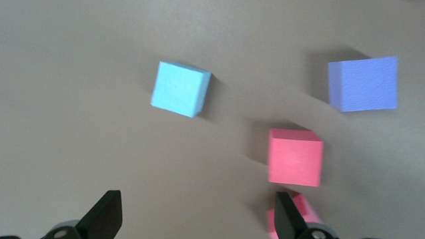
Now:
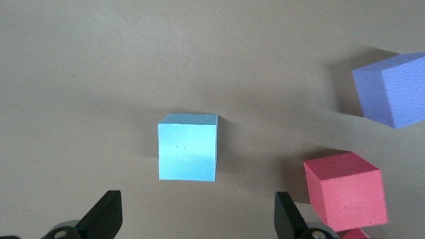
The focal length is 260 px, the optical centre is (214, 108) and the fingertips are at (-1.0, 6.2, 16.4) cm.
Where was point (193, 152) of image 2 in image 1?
[181, 90]
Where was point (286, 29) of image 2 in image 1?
[283, 15]
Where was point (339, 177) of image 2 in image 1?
[288, 140]
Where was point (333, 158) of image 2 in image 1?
[294, 130]
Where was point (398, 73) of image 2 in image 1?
[355, 66]
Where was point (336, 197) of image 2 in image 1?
[282, 155]
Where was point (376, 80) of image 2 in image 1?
[338, 69]
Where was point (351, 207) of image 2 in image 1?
[292, 167]
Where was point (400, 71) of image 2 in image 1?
[357, 64]
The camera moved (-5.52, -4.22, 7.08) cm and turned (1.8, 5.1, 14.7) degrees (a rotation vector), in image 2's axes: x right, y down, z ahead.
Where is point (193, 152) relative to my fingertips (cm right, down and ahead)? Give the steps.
In image 1: (181, 90)
Lens distortion: small
With the camera's turn undone = (181, 90) rotated by (-1.8, -5.1, -14.7) degrees = (155, 110)
Shift in y = 110 - 152 = -42 px
Pixels from centre = 110 - 108 = 2 px
Depth = (focal length * move down - pixels from centre * move ahead) / shift = (260 * (-4.22) - 2 * 7.08) / (-42) = (-1097.2 - 14.16) / (-42) = -1111.36 / (-42) = 26.5 cm
Right of the camera = (x - centre x) * depth / focal length = (193 - 214) * 26.5 / 260 = -2.1 cm
Down from the camera = (y - centre y) * depth / focal length = (152 - 108) * 26.5 / 260 = 4.5 cm
From the fingertips = (right, down, depth) - fingertips = (-2.1, 4.5, 26.5) - (-1.0, 6.2, 16.4) = (-1.1, -1.7, 10.1) cm
Between the fingers? no
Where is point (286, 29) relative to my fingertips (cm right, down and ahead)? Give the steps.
In image 1: (283, 15)
Lens distortion: small
With the camera's turn undone = (283, 15) rotated by (-1.8, -5.1, -14.7) degrees = (234, 14)
Shift in x = 234 - 286 = -52 px
Pixels from centre = 234 - 214 = 20 px
Depth = (focal length * move right - pixels from centre * move ahead) / shift = (260 * (-5.52) - 20 * 7.08) / (-52) = (-1435.2 - 141.6) / (-52) = -1576.8 / (-52) = 30.3 cm
Right of the camera = (x - centre x) * depth / focal length = (286 - 214) * 30.3 / 260 = 8.4 cm
Down from the camera = (y - centre y) * depth / focal length = (29 - 108) * 30.3 / 260 = -9.2 cm
From the fingertips = (right, down, depth) - fingertips = (8.4, -9.2, 30.3) - (-1.0, 6.2, 16.4) = (9.4, -15.4, 13.9) cm
Between the fingers? no
